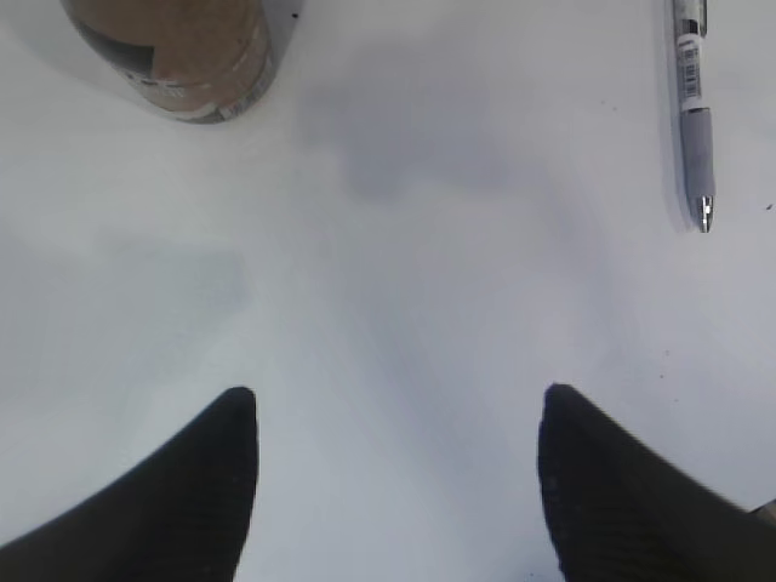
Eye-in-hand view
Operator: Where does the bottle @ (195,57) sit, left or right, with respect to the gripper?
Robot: That's left.
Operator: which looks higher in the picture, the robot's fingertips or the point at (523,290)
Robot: The point at (523,290) is higher in the picture.
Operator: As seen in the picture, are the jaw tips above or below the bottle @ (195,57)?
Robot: In the picture, the jaw tips are below the bottle @ (195,57).
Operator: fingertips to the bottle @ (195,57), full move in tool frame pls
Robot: You'd move 62 millimetres to the left, 68 millimetres up and 94 millimetres forward.
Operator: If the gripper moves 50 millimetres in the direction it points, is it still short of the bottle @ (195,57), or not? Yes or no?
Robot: yes
